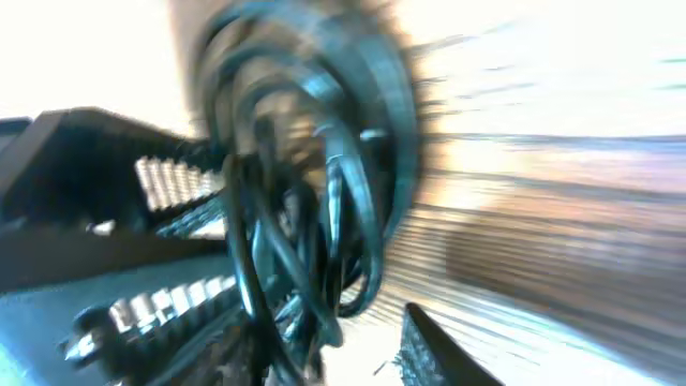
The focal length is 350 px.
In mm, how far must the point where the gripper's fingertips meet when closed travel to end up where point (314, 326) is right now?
11

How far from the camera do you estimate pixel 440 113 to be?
0.278ft

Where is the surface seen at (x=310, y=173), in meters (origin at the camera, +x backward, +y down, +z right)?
(-0.132, -0.007, -0.011)

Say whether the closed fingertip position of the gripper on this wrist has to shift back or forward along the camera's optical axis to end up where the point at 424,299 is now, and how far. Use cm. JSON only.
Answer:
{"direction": "forward", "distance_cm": 2.0}

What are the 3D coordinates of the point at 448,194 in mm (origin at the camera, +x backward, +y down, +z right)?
(-92, 1, 29)

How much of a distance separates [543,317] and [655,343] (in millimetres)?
20

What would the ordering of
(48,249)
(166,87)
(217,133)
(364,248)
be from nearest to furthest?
(48,249)
(364,248)
(217,133)
(166,87)

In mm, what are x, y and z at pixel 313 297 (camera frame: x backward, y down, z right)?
(-97, 30, -7)

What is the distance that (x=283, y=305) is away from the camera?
0.345ft

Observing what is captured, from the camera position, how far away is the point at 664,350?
0.07 m

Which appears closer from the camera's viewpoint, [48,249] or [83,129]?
[48,249]

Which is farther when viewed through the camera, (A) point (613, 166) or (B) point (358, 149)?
(B) point (358, 149)

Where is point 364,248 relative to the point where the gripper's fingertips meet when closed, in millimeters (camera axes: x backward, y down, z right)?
(-7, -18, 7)

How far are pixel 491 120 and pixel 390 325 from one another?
93 millimetres

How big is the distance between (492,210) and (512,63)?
1.33 inches

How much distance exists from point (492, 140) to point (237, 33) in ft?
0.35

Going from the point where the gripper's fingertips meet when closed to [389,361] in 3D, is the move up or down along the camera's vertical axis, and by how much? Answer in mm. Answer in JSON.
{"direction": "down", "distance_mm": 38}

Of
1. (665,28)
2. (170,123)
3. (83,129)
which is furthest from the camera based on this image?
(170,123)

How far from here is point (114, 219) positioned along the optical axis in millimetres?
142

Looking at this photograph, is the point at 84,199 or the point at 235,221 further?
the point at 84,199

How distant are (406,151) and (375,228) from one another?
0.02m

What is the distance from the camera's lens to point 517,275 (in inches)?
3.34

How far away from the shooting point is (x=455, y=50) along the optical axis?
0.08 metres

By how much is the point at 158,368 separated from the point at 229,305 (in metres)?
0.03

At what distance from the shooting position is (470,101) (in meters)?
0.08

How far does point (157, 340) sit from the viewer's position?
0.10m

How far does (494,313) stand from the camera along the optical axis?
9.5cm
